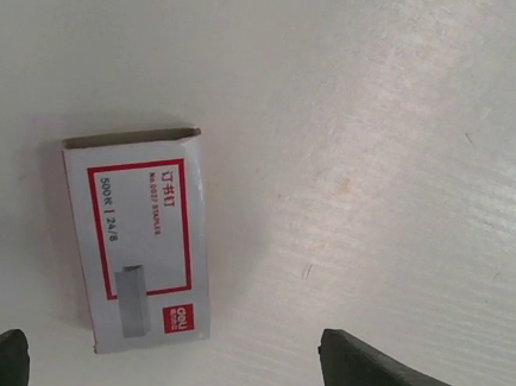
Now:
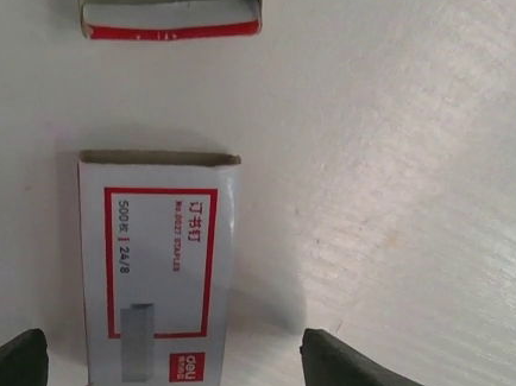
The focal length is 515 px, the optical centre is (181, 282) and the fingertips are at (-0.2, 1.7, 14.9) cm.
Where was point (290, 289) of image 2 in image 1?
[260, 240]
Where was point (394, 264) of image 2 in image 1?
[349, 208]
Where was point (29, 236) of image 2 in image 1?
[28, 220]
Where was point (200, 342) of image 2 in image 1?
[187, 295]
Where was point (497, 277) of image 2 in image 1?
[442, 209]
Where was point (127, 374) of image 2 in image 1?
[128, 330]
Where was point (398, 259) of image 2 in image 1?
[353, 203]
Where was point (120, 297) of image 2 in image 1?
[113, 262]
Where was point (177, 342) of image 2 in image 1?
[167, 297]
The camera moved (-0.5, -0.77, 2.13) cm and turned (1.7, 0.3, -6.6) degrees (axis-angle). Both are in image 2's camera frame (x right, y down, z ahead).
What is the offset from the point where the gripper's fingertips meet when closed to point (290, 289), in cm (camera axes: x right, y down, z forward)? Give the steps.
Same point in image 1: (260, 240)
Lens distortion: small
With the camera's turn undone = (260, 240) rotated by (-1.7, -0.3, 6.6) degrees = (261, 265)
Disparity in x = 261 − 290 = -29 px
Pixels from centre = 261 − 181 = 80 px
Depth = (focal length × move right − pixels from centre × move ahead) ÷ disparity = (515 × (-0.5) − 80 × 2.13) ÷ (-29) = (-257.5 − 170.4) ÷ (-29) = -427.9 ÷ (-29) = 14.8 cm
Right of the camera = (x − centre x) × depth ÷ focal length = (290 − 181) × 14.8 ÷ 515 = 3.1 cm
Down from the camera = (y − centre y) × depth ÷ focal length = (289 − 282) × 14.8 ÷ 515 = 0.2 cm
From the fingertips = (right, down, depth) − fingertips = (3.1, 0.2, 14.8) − (-0.2, 1.7, 14.9) = (3.3, -1.5, -0.1) cm
If I closed now, would that point be between the fingertips? maybe
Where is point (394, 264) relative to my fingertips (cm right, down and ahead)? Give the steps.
Same point in image 1: (349, 208)
Lens distortion: small
With the camera's turn undone = (349, 208) rotated by (-1.7, -0.3, 6.6) degrees = (352, 243)
Disparity in x = 352 − 394 = -42 px
Pixels from centre = 352 − 181 = 171 px
Depth = (focal length × move right − pixels from centre × move ahead) ÷ disparity = (515 × (-0.5) − 171 × 2.13) ÷ (-42) = (-257.5 − 364.23) ÷ (-42) = -621.73 ÷ (-42) = 14.8 cm
Right of the camera = (x − centre x) × depth ÷ focal length = (394 − 181) × 14.8 ÷ 515 = 6.1 cm
Down from the camera = (y − centre y) × depth ÷ focal length = (264 − 282) × 14.8 ÷ 515 = -0.5 cm
From the fingertips = (right, down, depth) − fingertips = (6.1, -0.5, 14.8) − (-0.2, 1.7, 14.9) = (6.3, -2.2, -0.1) cm
If I closed now, would that point be between the fingertips? no
